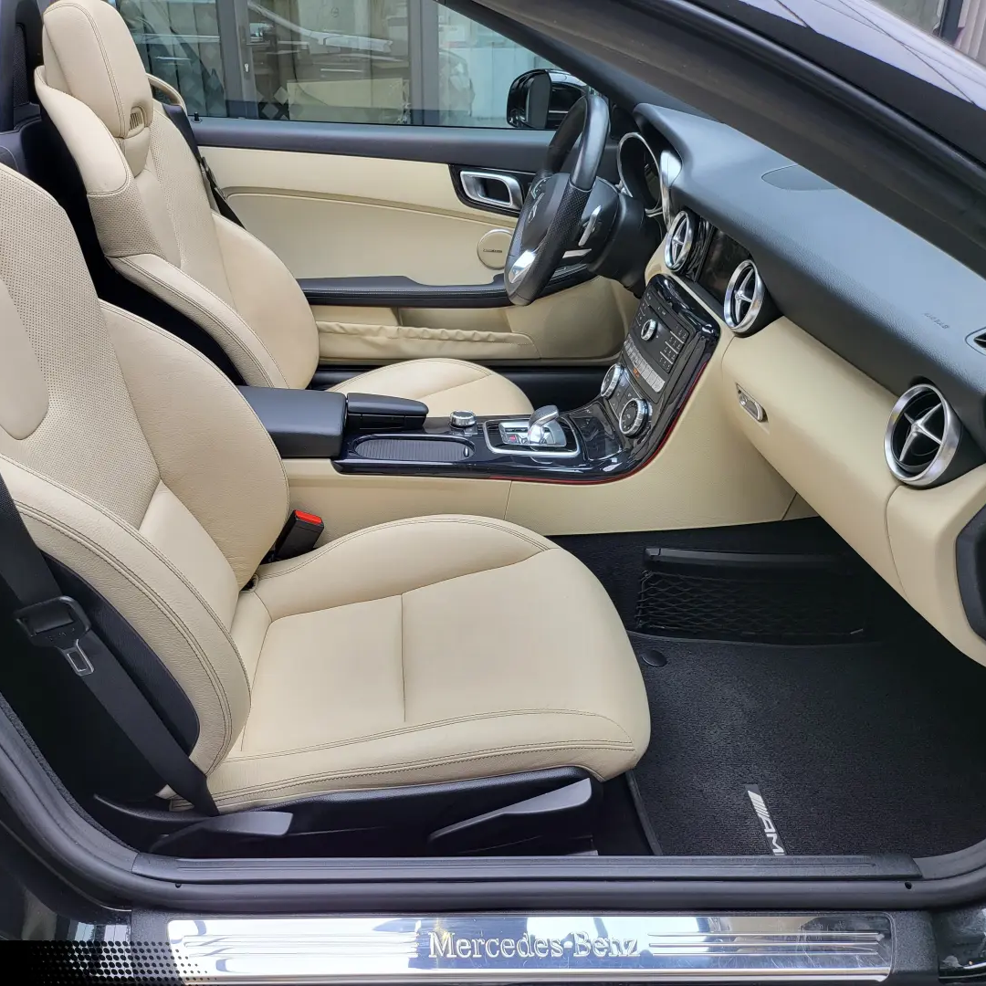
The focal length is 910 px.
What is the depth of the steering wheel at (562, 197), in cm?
157.7
